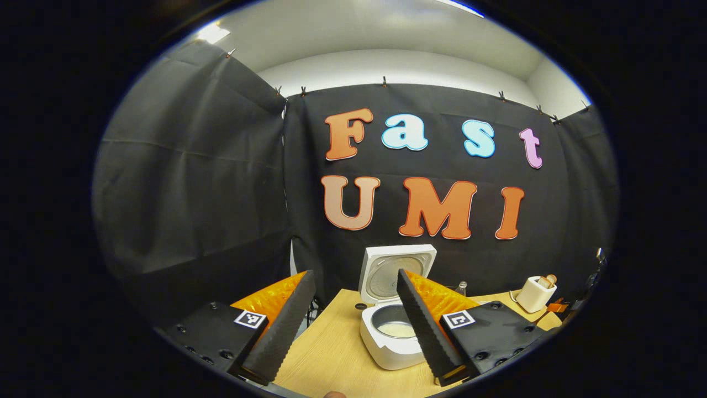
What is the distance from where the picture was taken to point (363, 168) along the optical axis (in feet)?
2.839

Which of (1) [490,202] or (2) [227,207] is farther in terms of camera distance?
(1) [490,202]

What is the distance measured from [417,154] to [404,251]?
0.546 meters

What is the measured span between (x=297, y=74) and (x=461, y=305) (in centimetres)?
151.7

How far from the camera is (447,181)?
738mm

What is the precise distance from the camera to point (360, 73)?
2.819ft

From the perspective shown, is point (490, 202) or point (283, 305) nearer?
point (283, 305)

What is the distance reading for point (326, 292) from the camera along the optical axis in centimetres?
103.2

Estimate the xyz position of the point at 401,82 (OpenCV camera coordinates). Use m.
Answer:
(0.291, -0.800, 0.799)

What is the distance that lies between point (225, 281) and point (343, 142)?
36.85 inches

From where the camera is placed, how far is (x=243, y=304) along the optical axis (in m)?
0.078

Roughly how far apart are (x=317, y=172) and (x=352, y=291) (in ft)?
2.552

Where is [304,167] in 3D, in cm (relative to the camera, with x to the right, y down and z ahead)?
(-28.2, -22.0, 98.6)

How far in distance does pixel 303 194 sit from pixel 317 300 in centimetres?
87.0

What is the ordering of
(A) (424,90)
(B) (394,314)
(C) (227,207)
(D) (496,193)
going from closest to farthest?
(B) (394,314) → (C) (227,207) → (D) (496,193) → (A) (424,90)

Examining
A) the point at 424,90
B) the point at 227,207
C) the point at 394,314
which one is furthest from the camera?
the point at 424,90

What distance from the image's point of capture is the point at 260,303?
8.4cm

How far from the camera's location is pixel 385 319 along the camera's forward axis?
18.65 inches

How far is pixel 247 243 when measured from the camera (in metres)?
0.661

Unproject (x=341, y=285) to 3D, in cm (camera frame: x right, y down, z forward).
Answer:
(-7.4, 60.2, 98.2)

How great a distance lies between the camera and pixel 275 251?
0.864 meters

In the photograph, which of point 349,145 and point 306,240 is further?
point 306,240

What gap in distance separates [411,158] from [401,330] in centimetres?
82.5
